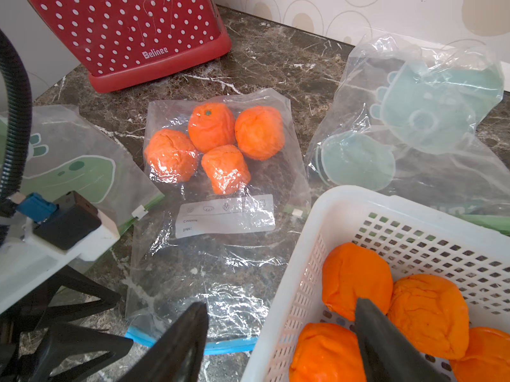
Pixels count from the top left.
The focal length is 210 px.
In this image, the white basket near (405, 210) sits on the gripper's right.
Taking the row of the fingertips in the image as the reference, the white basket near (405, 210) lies above it.
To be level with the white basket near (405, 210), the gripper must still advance 0.102 meters.
